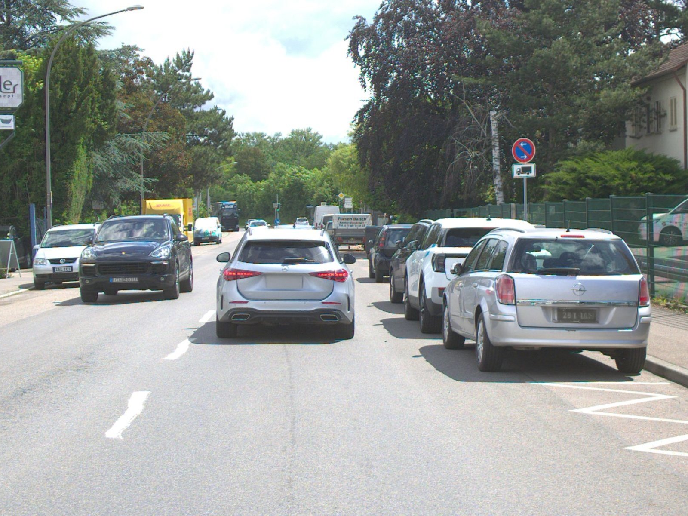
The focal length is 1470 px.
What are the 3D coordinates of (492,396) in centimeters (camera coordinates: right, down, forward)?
(132, 122, 1312)

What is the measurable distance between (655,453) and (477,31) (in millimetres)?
54056

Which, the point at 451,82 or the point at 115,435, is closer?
the point at 115,435

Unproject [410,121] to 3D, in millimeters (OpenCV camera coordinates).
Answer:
(3044, -6232, 67589)

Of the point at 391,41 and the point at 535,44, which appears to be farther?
the point at 391,41

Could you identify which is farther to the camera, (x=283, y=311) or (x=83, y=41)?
(x=83, y=41)

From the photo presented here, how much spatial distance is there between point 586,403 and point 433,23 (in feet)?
184

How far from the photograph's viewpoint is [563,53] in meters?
58.4

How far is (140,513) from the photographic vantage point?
7.81 metres

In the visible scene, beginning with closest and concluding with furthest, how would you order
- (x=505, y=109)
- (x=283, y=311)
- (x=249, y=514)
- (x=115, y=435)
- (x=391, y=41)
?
(x=249, y=514), (x=115, y=435), (x=283, y=311), (x=505, y=109), (x=391, y=41)

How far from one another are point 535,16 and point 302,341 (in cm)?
4565

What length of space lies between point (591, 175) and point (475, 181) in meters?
12.5

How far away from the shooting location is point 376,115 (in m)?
65.7

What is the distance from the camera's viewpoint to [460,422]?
11522 mm

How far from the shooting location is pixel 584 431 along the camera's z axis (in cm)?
1121

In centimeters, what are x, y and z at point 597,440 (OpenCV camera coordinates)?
(183, 131, 1069)

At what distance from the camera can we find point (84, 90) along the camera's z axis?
55.0 m

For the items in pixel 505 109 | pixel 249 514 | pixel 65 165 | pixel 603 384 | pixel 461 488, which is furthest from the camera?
pixel 505 109

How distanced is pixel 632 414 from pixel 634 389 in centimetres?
192

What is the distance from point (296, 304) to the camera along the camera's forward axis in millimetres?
17961

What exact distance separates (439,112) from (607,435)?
53.6m

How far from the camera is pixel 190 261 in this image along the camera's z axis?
29.7 meters

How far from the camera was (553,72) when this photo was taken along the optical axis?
60.1 metres
